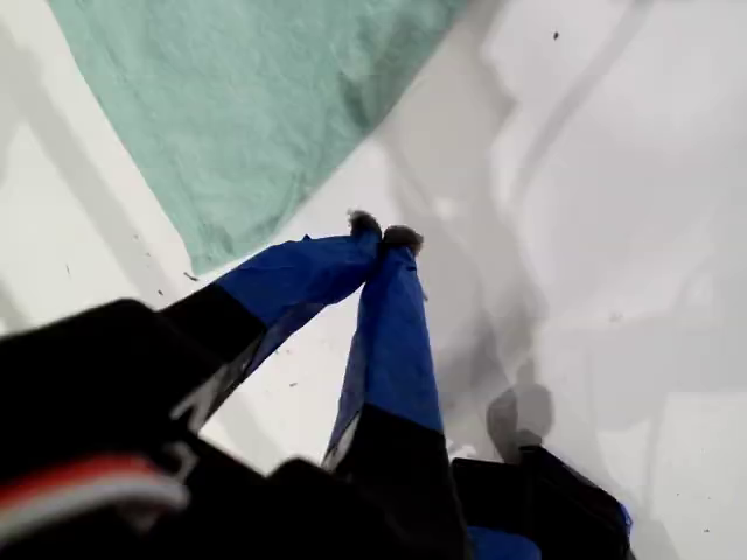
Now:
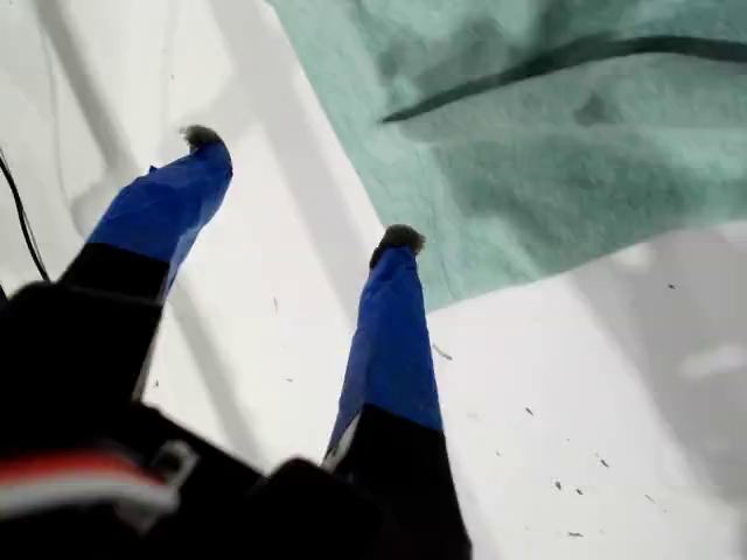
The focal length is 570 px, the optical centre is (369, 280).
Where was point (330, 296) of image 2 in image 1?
[86, 216]
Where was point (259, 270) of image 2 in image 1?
[28, 209]
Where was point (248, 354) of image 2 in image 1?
[33, 287]
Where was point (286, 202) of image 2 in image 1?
[38, 147]
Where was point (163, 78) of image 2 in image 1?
out of view
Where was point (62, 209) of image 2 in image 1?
out of view
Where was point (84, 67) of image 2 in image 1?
out of view
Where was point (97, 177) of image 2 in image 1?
out of view
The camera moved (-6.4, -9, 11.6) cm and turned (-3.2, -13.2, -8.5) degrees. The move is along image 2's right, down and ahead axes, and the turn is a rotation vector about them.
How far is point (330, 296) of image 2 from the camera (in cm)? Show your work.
Match in image 1: (86, 216)
Lens distortion: small
Without the rotation = (86, 216) rotated by (3.2, 13.2, 8.5) degrees = (247, 161)
Shift in y = 161 - 296 = -135 px
Pixels from centre = 161 - 280 = -119 px
Depth = (focal length × move down - pixels from centre × move ahead) / shift = (570 × (-9) - (-119) × 11.6) / (-135) = (-5130 - (-1380.4)) / (-135) = -3749.6 / (-135) = 27.8 cm
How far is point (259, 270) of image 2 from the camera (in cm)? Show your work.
Match in image 1: (28, 209)
Lens distortion: small
Without the rotation = (28, 209) rotated by (3.2, 13.2, 8.5) degrees = (199, 149)
Shift in y = 149 - 270 = -121 px
Pixels from centre = 149 - 280 = -131 px
Depth = (focal length × move down - pixels from centre × move ahead) / shift = (570 × (-9) - (-131) × 11.6) / (-121) = (-5130 - (-1519.6)) / (-121) = -3610.4 / (-121) = 29.8 cm
